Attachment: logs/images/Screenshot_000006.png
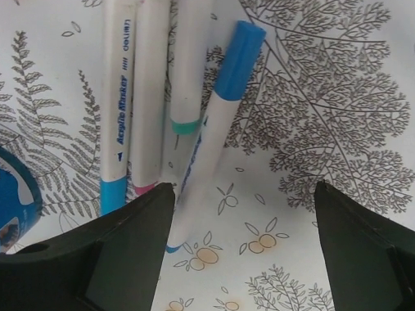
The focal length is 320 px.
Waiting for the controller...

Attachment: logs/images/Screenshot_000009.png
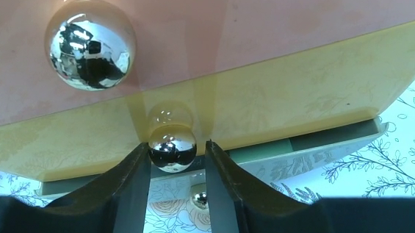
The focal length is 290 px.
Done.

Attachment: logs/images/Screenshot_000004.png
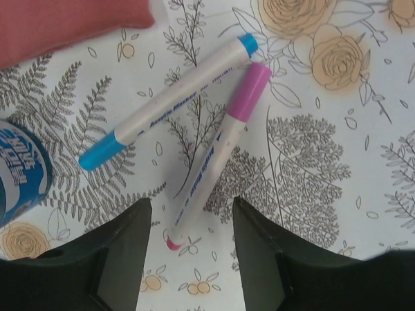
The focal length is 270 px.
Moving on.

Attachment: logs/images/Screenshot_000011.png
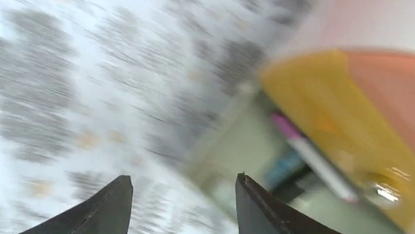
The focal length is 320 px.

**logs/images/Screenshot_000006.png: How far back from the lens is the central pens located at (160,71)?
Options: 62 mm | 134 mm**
134 mm

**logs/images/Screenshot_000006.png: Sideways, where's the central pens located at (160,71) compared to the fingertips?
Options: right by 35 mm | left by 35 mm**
left by 35 mm

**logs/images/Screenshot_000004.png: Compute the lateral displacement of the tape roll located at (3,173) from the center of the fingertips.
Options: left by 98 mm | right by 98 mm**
left by 98 mm

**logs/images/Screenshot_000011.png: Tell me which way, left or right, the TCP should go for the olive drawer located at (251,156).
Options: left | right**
right

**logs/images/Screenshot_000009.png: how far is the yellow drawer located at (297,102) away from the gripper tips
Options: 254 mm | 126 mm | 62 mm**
62 mm

